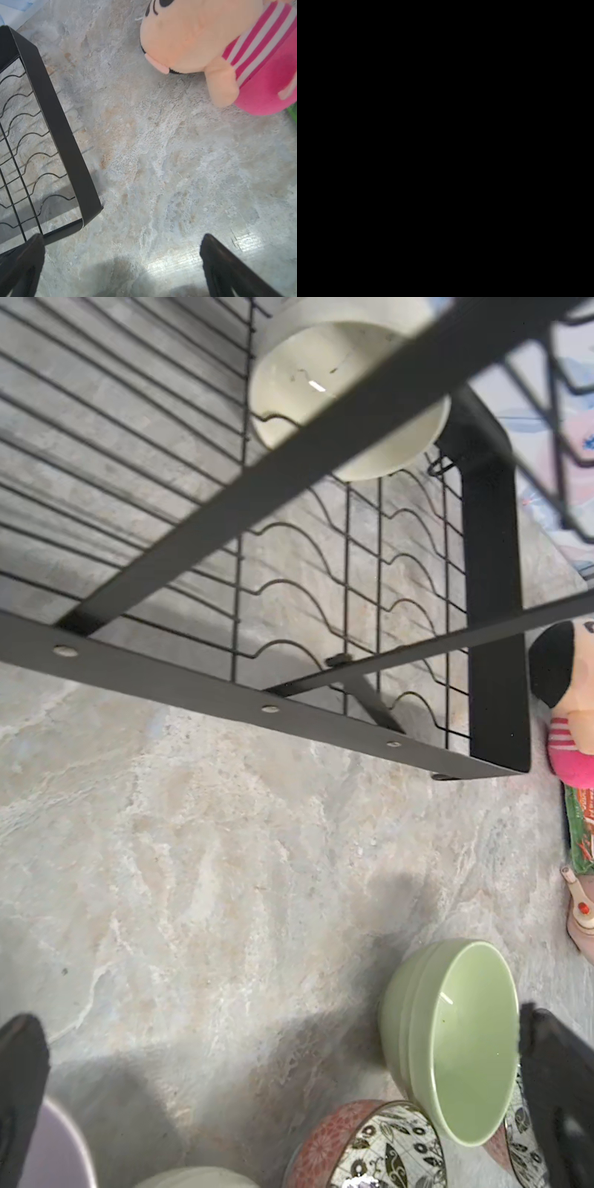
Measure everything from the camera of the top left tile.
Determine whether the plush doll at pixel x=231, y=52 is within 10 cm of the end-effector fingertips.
no

